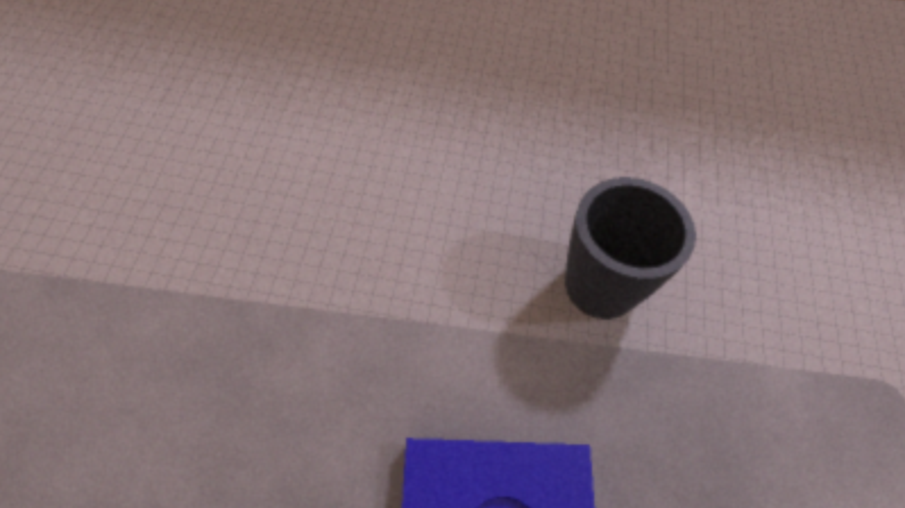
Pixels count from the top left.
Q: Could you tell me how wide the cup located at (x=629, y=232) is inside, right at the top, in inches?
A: approx. 1.5 inches
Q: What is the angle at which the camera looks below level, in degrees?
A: approx. 58 deg
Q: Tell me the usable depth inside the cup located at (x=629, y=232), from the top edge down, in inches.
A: approx. 1.6 inches
